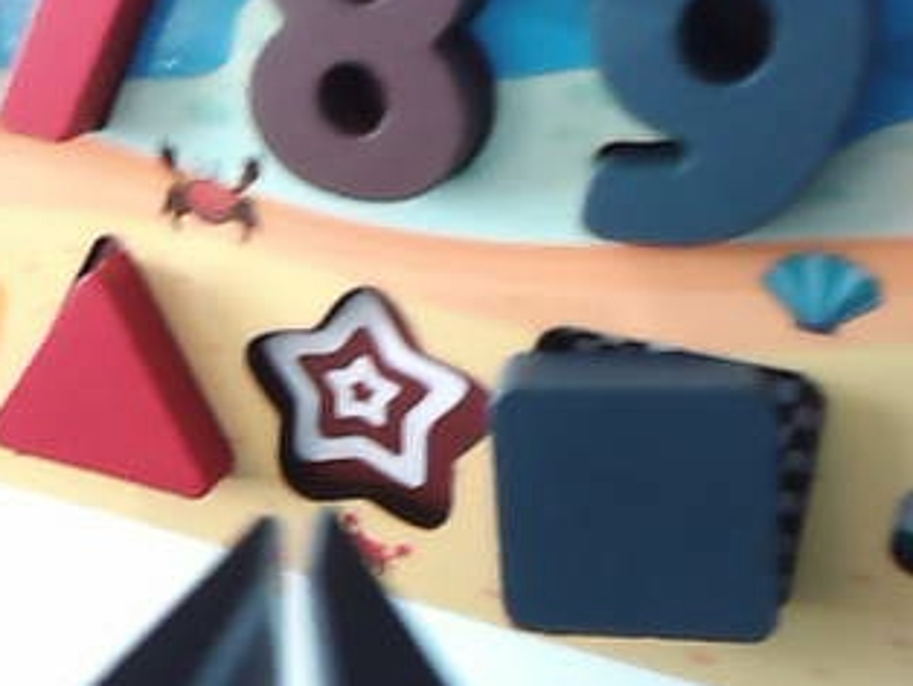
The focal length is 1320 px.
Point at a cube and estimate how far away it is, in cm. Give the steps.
Location: (646, 489)
Endpoints: (495, 472), (803, 516)
Span in the image = sqrt((803 - 495)^2 + (516 - 472)^2) = 311 px
Actual span: about 3.7 cm
Distance from the camera = focal length * actual span / span in the image = 1320 * 3.7 / 311 = 15.7 cm
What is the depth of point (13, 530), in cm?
20.7
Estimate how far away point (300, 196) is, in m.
0.163
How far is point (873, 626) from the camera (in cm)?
15.7
